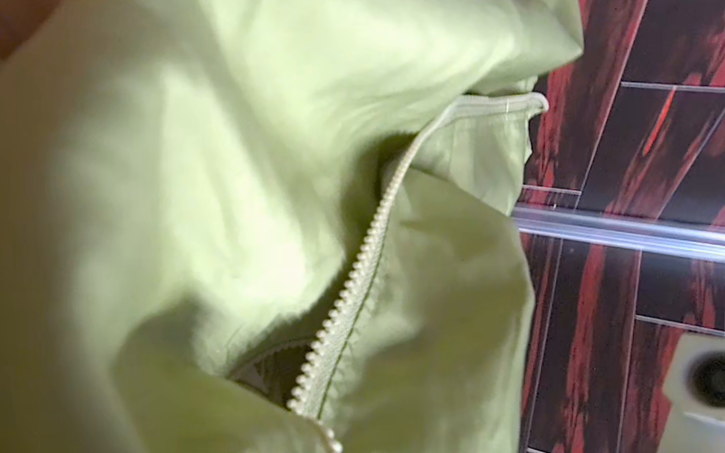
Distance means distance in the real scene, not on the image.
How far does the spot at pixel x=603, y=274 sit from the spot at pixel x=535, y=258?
4.0 inches

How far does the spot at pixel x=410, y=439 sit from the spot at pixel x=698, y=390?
6.0 inches

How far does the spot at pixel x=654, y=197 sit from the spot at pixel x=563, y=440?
14.1 inches

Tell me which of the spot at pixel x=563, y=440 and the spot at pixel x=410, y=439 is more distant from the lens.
The spot at pixel x=563, y=440

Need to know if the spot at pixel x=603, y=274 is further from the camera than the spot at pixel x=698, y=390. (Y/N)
Y

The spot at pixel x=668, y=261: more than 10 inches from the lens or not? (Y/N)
Y

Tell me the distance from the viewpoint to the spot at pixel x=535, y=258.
35.7 inches

